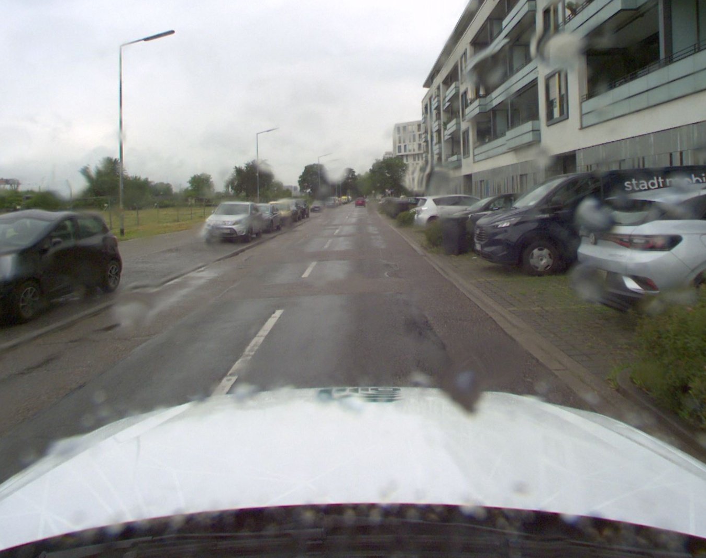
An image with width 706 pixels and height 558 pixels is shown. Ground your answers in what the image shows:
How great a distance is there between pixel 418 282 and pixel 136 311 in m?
4.84

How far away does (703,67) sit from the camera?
14.0m

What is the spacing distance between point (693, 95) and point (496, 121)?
2363 centimetres

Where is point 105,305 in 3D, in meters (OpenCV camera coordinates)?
(-4.07, 0.39, 8.47)

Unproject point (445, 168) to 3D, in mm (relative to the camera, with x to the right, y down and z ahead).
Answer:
(10802, -12873, 58452)

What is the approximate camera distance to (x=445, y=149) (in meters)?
58.3

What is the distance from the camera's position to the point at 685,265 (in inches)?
193

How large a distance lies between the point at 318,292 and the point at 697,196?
5.58 metres

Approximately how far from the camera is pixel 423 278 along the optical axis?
1000 centimetres

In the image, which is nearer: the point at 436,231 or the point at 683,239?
the point at 683,239

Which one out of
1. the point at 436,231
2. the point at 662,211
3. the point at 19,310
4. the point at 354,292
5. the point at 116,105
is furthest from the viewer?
the point at 116,105

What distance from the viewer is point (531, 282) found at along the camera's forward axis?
916 centimetres

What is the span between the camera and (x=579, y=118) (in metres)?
22.0

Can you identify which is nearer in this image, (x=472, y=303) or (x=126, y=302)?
(x=472, y=303)

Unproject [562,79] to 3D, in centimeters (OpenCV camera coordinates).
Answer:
(1018, -959, 2364)

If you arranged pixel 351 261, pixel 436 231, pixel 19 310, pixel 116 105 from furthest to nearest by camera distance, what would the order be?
pixel 116 105, pixel 436 231, pixel 351 261, pixel 19 310

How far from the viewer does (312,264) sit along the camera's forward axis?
12793mm

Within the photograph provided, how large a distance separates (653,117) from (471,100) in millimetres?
26177

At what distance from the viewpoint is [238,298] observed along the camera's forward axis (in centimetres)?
865

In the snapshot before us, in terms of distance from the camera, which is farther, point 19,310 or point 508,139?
point 508,139

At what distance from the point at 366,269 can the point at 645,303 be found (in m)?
7.42

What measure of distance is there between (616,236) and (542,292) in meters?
2.98

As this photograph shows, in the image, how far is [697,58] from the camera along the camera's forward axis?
14.1 metres
